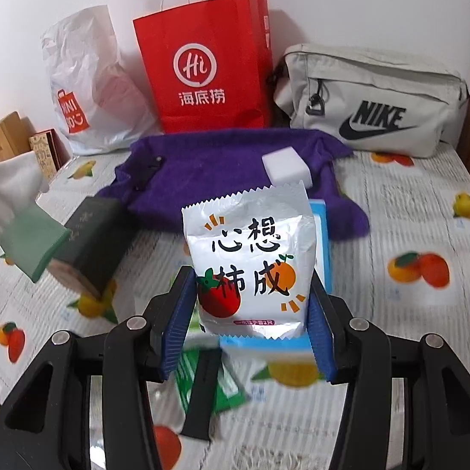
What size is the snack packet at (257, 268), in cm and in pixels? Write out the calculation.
Real size ≈ 6.1 cm
Edges: (242, 191), (271, 337)
Size in the image = √((271 − 242)² + (337 − 191)²) = 149 px
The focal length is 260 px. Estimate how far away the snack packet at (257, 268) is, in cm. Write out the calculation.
Distance from the camera = focal length × real size ÷ size in the image = 260 × 6.1 ÷ 149 = 10.6 cm
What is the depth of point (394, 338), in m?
0.07
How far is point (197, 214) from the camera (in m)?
0.11
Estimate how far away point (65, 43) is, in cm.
33.6
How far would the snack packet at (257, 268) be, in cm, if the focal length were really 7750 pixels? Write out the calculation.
Distance from the camera = focal length × real size ÷ size in the image = 7750 × 6.1 ÷ 149 = 317.3 cm
